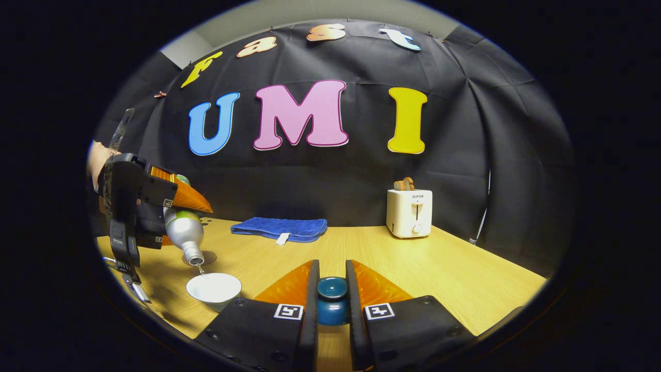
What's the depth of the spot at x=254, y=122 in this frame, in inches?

It's 22.9 in away.

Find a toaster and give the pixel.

x=409, y=212

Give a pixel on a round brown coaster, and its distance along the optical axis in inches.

The camera can't see the round brown coaster from here.

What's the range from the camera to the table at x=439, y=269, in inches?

Around 10.0 in.

